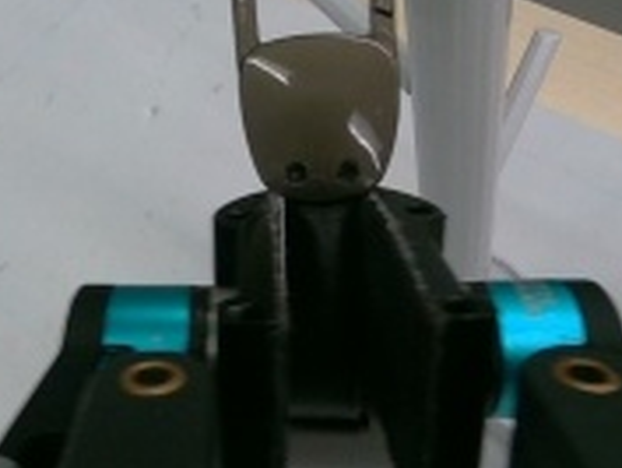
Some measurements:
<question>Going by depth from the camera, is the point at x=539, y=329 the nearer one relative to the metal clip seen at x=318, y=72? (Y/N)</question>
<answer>Y</answer>
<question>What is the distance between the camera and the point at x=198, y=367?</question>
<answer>about 7.2 centimetres</answer>
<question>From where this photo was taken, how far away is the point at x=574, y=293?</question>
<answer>about 9.0 centimetres</answer>
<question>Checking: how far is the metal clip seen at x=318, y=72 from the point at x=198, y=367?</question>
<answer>about 6.0 centimetres</answer>
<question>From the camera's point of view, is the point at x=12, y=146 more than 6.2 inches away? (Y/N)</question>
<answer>Y</answer>
